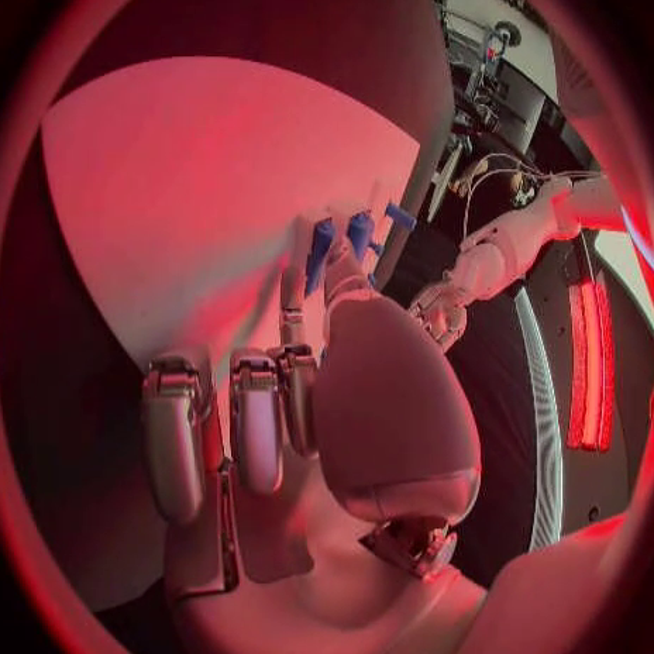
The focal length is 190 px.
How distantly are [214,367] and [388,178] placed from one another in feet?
0.793

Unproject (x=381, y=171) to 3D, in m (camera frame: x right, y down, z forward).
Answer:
(0.059, -0.136, 0.176)

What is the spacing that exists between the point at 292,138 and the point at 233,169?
36 millimetres

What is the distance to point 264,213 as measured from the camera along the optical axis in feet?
0.304

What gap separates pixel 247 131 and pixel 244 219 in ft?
0.112

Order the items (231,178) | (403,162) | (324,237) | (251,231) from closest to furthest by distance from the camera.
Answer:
(231,178) → (251,231) → (324,237) → (403,162)

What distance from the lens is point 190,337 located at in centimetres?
8.8

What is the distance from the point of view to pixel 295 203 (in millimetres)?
108

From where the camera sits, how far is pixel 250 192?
3.09 inches

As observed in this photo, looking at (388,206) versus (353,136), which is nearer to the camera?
(353,136)

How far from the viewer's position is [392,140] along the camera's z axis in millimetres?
161

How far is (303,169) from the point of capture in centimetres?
9.8

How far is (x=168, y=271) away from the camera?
0.204ft

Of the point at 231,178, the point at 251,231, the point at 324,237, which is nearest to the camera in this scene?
the point at 231,178

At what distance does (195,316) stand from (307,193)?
0.295 feet

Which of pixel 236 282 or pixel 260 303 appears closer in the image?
pixel 236 282

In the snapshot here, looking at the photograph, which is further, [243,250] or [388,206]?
[388,206]

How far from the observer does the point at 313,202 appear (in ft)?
0.395

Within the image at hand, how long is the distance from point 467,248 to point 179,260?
1.549ft

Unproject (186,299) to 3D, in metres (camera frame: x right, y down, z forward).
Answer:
(-0.067, -0.011, 0.076)

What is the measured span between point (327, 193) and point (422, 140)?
0.265 metres

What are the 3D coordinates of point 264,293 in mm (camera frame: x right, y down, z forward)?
(-43, -18, 127)

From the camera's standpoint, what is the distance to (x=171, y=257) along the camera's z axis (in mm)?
61
